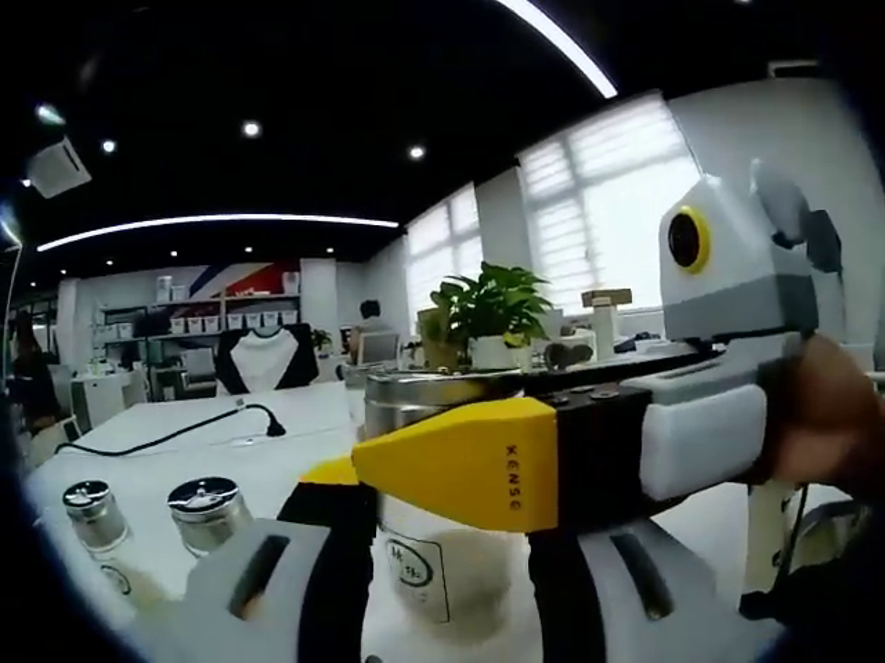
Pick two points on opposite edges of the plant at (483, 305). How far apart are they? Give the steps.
Real size: about 36.4 cm
Edge pixels: (431, 298), (540, 313)
Size in the image = sqrt((540 - 431)^2 + (313 - 298)^2) = 110 px
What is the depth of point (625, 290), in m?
1.49
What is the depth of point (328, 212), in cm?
389.9
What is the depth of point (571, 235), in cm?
227.0
